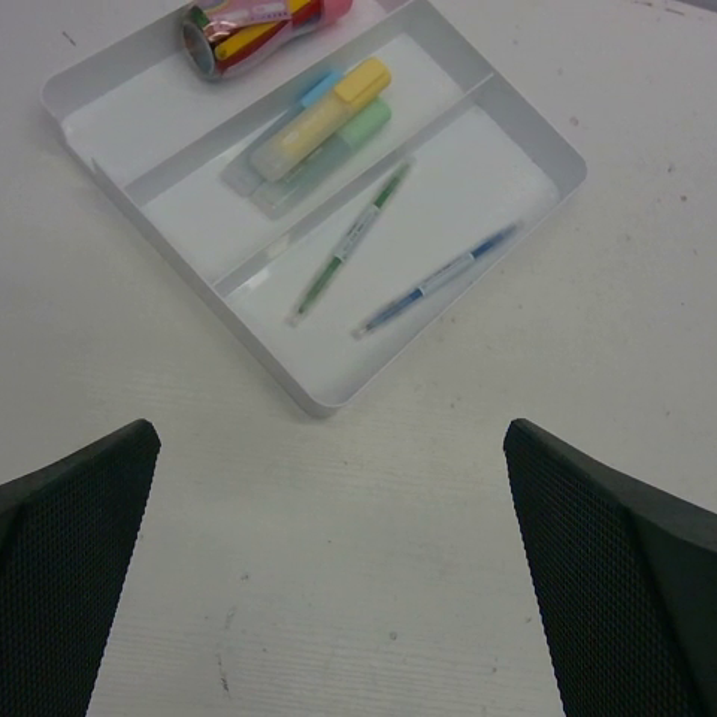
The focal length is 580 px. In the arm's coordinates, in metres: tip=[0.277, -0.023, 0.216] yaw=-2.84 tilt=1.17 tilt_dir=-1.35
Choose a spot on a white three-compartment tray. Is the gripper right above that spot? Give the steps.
White three-compartment tray: pixel (318, 401)
Where the gripper would land: (270, 512)
Offset right in the image ≈ 0.024 m
Offset up in the image ≈ 0.061 m
Image right, in the arm's axes = (cos(yaw), sin(yaw)) = (cos(-2.84), sin(-2.84)) = (-0.955, -0.297)
Image up, in the arm's axes = (-sin(yaw), cos(yaw)) = (0.297, -0.955)
Move = offset right · image right + offset up · image up = 0.024 · (-0.955, -0.297) + 0.061 · (0.297, -0.955) = (-0.005, -0.065) m
Target = tip + move = (0.277, -0.023) + (-0.005, -0.065) = (0.272, -0.088) m
Distance to move = √((-0.005)² + (-0.065)²) = 0.065 m
Lined up (within 0.02 m)? 0.065 ≥ 0.02, so no
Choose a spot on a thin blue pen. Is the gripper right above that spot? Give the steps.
Thin blue pen: pixel (444, 275)
Where the gripper would land: (270, 512)
Offset right in the image ≈ 0.111 m
Offset up in the image ≈ 0.157 m
Image right, in the arm's axes = (cos(yaw), sin(yaw)) = (cos(-2.84), sin(-2.84)) = (-0.955, -0.297)
Image up, in the arm's axes = (-sin(yaw), cos(yaw)) = (0.297, -0.955)
Move = offset right · image right + offset up · image up = 0.111 · (-0.955, -0.297) + 0.157 · (0.297, -0.955) = (-0.059, -0.183) m
Target = tip + move = (0.277, -0.023) + (-0.059, -0.183) = (0.218, -0.206) m
Distance to move = √((-0.059)² + (-0.183)²) = 0.192 m
Lined up (within 0.02 m)? 0.192 ≥ 0.02, so no
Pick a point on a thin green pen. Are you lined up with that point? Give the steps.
Thin green pen: pixel (354, 241)
Where the gripper would land: (270, 512)
Offset right in the image ≈ 0.049 m
Offset up in the image ≈ 0.177 m
Image right, in the arm's axes = (cos(yaw), sin(yaw)) = (cos(-2.84), sin(-2.84)) = (-0.955, -0.297)
Image up, in the arm's axes = (-sin(yaw), cos(yaw)) = (0.297, -0.955)
Move = offset right · image right + offset up · image up = 0.049 · (-0.955, -0.297) + 0.177 · (0.297, -0.955) = (0.006, -0.184) m
Target = tip + move = (0.277, -0.023) + (0.006, -0.184) = (0.283, -0.207) m
Distance to move = √(0.006² + (-0.184)²) = 0.184 m
Lined up (within 0.02 m)? 0.184 ≥ 0.02, so no
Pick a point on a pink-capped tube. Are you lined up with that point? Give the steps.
Pink-capped tube: pixel (244, 33)
Where the gripper would land: (270, 512)
Offset right in the image ≈ -0.033 m
Offset up in the image ≈ 0.295 m
Image right, in the arm's axes = (cos(yaw), sin(yaw)) = (cos(-2.84), sin(-2.84)) = (-0.955, -0.297)
Image up, in the arm's axes = (-sin(yaw), cos(yaw)) = (0.297, -0.955)
Move = offset right · image right + offset up · image up = -0.033 · (-0.955, -0.297) + 0.295 · (0.297, -0.955) = (0.119, -0.272) m
Target = tip + move = (0.277, -0.023) + (0.119, -0.272) = (0.396, -0.295) m
Distance to move = √(0.119² + (-0.272)²) = 0.297 m
Lined up (within 0.02 m)? 0.297 ≥ 0.02, so no
